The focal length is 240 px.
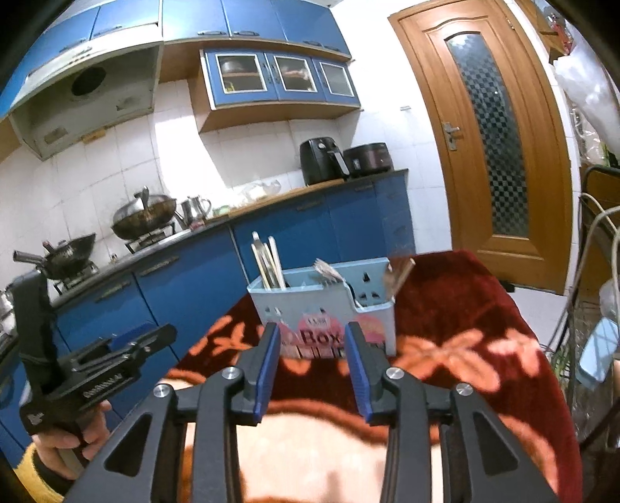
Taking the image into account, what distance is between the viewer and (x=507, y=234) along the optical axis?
1.060 meters

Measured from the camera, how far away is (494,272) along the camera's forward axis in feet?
3.905

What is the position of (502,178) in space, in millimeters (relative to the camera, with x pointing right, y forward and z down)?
(1090, 951, -515)

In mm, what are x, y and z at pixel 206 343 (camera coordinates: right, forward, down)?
(-211, 430, 152)

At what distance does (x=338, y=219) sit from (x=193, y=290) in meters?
0.718

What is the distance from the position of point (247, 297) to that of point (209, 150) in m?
1.018

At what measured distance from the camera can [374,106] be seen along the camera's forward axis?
1.342 metres

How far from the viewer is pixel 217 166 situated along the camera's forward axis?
118.6cm

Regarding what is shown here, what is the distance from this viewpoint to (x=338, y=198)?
43.33 inches

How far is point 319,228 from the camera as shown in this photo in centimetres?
104.9

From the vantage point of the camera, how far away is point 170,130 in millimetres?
976

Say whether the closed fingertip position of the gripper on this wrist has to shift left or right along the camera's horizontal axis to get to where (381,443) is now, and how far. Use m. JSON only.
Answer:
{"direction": "right", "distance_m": 0.065}

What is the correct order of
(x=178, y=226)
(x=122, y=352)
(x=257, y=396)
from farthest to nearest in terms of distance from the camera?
(x=178, y=226) → (x=122, y=352) → (x=257, y=396)

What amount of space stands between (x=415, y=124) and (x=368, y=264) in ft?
4.648

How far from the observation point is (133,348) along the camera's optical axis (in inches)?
5.40

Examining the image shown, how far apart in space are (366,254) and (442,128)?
0.934 m

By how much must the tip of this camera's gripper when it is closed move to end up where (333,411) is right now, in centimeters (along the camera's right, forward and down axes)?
(2.4, 9.5, 11.8)

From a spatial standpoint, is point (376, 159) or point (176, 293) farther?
point (376, 159)

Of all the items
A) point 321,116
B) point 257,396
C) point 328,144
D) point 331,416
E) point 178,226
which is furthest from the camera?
point 321,116

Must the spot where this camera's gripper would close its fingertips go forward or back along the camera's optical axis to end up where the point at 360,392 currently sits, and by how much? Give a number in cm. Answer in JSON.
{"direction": "back", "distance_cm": 4.9}

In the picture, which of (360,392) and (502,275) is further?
(502,275)

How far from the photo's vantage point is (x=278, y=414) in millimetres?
237

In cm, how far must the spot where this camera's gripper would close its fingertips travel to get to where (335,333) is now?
17.0

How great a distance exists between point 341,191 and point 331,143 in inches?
15.26

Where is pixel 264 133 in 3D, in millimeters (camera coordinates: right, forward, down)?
(-298, 1324, -865)

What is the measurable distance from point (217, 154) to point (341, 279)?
4.132 feet

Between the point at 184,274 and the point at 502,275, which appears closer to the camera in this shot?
the point at 184,274
